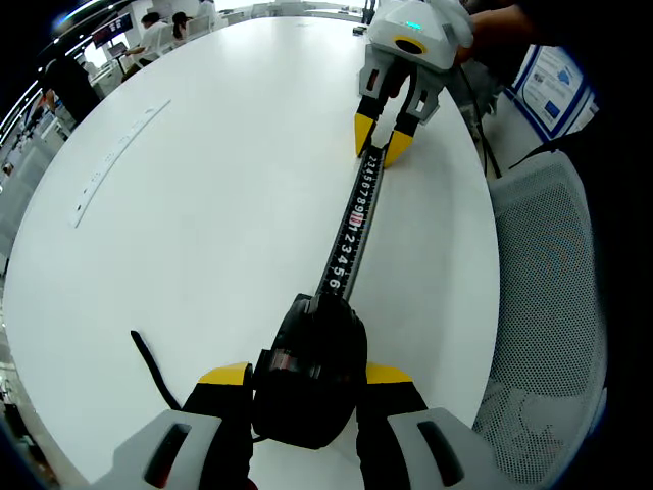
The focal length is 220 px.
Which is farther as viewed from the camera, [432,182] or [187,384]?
[432,182]

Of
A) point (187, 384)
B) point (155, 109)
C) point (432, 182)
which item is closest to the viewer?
point (187, 384)

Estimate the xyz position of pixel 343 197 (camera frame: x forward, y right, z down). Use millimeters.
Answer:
(201, 30, -60)

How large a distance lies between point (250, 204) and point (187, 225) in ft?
0.22

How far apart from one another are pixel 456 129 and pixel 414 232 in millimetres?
274

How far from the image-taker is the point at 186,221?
0.613 feet

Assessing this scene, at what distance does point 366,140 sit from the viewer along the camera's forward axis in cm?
20.4

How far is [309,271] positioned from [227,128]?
0.22 metres

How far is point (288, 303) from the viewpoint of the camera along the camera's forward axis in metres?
0.17

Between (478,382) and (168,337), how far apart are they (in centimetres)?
30.4

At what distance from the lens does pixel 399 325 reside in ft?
0.54

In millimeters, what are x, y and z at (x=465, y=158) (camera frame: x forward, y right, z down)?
(243, 236, -155)

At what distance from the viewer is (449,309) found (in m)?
0.17

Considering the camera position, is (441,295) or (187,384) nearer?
(187,384)

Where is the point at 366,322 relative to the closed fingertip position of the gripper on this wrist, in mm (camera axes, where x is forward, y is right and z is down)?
(50, 40, -8)

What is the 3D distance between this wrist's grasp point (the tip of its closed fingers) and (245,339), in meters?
0.07

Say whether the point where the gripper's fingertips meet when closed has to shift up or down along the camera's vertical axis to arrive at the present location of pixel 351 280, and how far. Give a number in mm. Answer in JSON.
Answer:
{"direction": "up", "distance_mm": 42}

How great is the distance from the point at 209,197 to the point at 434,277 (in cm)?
23.4

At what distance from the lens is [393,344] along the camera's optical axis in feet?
0.53

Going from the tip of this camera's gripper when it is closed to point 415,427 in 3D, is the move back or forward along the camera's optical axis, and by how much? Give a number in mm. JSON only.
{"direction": "back", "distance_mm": 66}

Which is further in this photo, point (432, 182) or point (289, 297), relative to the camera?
point (432, 182)

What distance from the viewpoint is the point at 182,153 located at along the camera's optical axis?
0.22 meters

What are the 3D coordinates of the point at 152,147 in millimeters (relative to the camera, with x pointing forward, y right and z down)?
(225, -239, -167)

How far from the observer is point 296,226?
189mm

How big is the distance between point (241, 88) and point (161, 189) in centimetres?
23.6

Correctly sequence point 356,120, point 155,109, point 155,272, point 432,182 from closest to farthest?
point 155,272 → point 356,120 → point 432,182 → point 155,109

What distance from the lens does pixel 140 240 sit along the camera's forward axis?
17.8 cm
